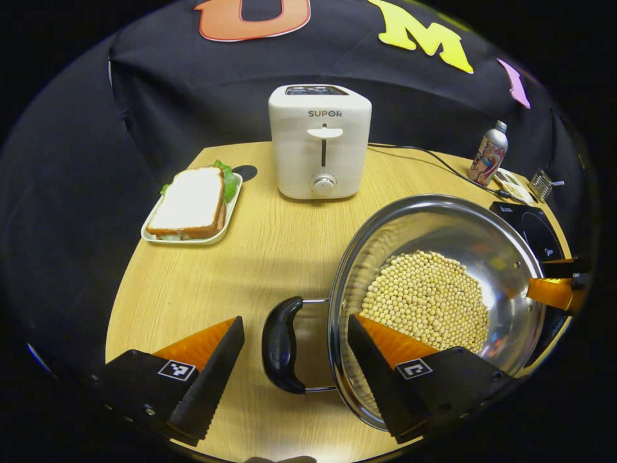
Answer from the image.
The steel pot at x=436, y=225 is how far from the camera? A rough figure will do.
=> about 0.20 meters
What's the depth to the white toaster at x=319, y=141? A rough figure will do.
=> about 0.20 meters
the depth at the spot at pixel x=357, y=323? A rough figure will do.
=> about 0.13 meters
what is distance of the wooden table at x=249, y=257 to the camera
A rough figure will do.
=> about 0.22 meters
